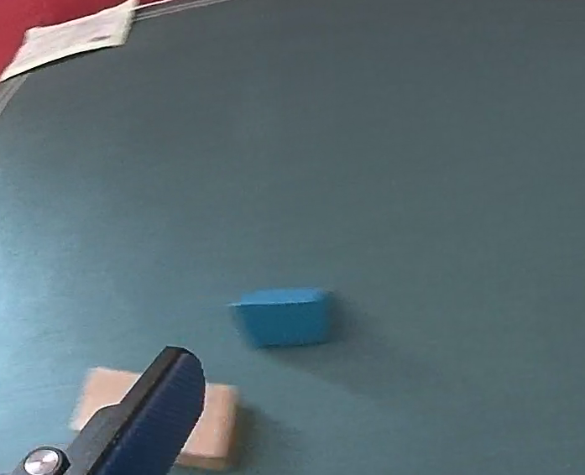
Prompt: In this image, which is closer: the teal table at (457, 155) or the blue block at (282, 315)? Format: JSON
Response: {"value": "blue block"}

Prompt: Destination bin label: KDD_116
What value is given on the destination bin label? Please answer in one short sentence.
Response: The destination bin label gives the value KDD_116.

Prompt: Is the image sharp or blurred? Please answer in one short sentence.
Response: The image is somewhat blurred.

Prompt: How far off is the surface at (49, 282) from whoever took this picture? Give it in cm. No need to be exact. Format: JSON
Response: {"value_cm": 24}

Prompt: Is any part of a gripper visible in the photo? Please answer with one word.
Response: Yes

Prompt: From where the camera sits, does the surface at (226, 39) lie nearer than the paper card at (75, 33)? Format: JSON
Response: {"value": true}

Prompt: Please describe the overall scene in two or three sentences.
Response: A blue block and a pale tan block rest on a dark teal surface, with part of a dark gripper finger in front of the tan one. A pale, flat, paper-like item lies at the top left, next to a red area.

